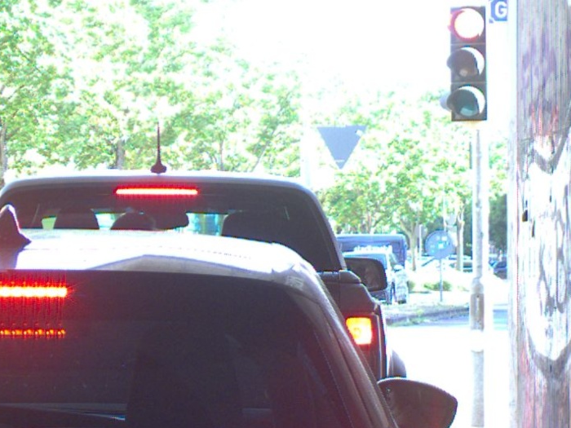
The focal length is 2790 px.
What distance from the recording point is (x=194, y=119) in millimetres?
78302

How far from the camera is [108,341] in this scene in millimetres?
4698

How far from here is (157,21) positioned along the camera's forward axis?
218 ft

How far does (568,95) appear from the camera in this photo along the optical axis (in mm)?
14447

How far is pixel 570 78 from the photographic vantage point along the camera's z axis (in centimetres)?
1446

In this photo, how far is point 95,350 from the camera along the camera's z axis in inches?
187

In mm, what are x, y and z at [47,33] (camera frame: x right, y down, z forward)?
(-5108, -3865, 60196)

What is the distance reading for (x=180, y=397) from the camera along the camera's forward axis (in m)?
4.57

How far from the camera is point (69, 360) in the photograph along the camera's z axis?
188 inches

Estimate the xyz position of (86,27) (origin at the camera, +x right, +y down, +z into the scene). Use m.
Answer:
(-4.16, -3.87, 58.37)

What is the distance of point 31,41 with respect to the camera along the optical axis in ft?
199
